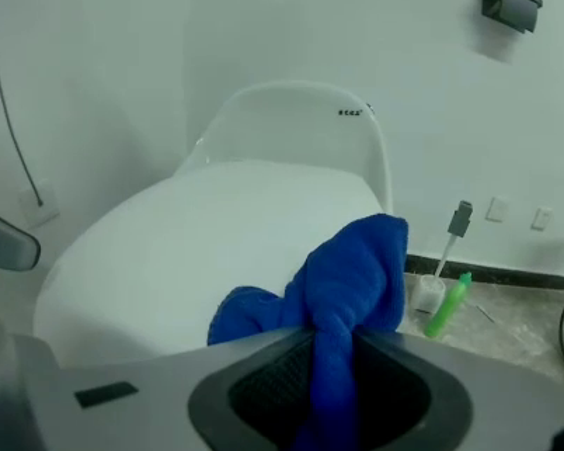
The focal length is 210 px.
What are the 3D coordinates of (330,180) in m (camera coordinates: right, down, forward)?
(0.079, -0.075, 0.340)

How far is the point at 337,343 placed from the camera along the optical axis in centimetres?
9.0

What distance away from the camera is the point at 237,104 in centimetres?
44.4

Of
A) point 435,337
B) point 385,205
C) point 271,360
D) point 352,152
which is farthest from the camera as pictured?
point 435,337

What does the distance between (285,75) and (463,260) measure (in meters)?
1.006

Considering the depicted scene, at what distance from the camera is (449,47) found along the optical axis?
398 millimetres

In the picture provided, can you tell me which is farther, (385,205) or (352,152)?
(352,152)

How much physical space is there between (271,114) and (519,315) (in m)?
1.144

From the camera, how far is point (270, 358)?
70 mm

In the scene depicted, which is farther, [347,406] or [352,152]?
[352,152]

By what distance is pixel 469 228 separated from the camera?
61.4cm

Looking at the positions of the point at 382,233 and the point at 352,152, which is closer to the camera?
the point at 382,233

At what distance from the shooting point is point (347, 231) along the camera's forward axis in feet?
0.393

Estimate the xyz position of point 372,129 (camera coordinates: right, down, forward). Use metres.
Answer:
(0.172, -0.191, 0.369)

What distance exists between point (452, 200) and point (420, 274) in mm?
341

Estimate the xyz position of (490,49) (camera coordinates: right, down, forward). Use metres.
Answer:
(0.615, -0.574, 0.338)

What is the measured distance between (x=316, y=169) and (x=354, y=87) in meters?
0.415

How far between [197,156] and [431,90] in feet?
2.271

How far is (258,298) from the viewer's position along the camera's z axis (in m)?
0.128

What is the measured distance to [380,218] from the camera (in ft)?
0.377

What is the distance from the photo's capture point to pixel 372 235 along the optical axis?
0.112 meters

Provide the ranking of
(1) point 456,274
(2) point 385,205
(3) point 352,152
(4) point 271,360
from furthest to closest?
(1) point 456,274, (3) point 352,152, (2) point 385,205, (4) point 271,360

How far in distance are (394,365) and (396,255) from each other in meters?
0.062
